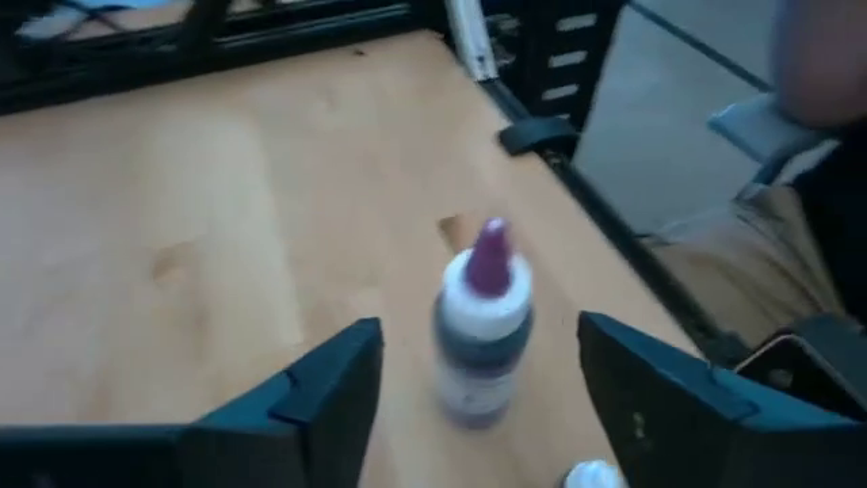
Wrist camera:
Prompt: Check the distance from my fingertips to the purple bottle at column 482, row 309. Use mm.
Response: 26 mm

